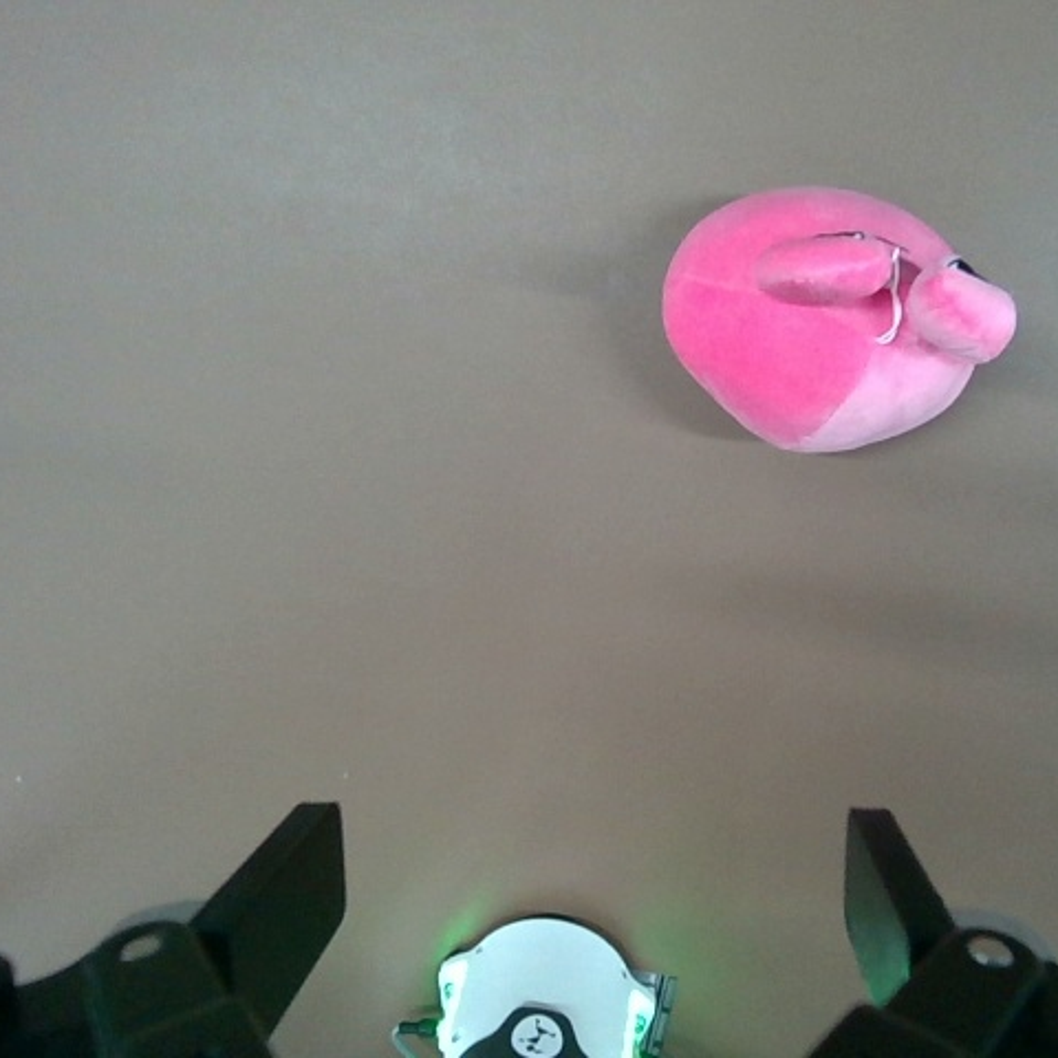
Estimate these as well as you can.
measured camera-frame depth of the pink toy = 0.421 m
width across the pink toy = 0.166 m
